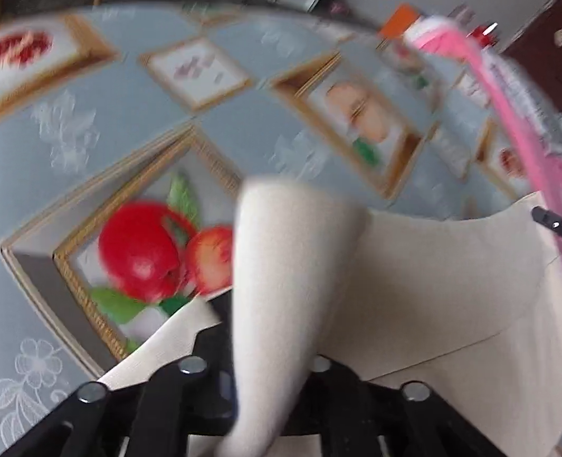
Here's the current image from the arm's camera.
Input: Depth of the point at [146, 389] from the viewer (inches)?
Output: The camera is 2.5in from the point at [146, 389].
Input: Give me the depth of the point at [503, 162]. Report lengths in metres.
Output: It's 0.380m away.
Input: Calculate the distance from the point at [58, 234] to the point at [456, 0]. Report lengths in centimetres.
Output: Around 258.1cm, point to point.
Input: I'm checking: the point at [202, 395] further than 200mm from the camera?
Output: No.
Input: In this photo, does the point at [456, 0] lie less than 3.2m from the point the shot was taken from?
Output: Yes.
